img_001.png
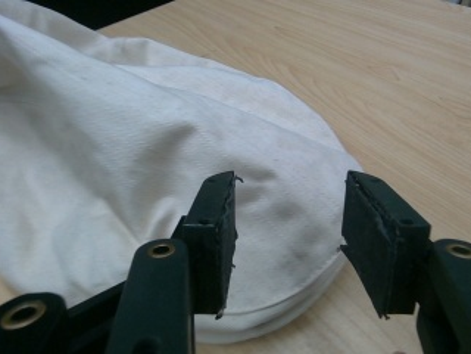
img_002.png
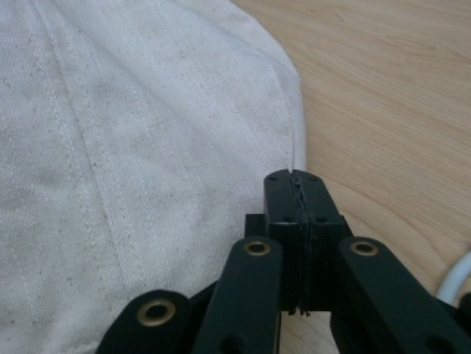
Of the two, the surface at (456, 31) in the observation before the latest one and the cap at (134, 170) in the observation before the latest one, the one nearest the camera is the cap at (134, 170) in the observation before the latest one.
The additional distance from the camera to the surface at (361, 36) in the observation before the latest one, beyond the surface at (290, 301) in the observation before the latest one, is 18.5 cm.
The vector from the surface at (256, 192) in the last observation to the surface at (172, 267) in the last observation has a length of 4.9 cm.
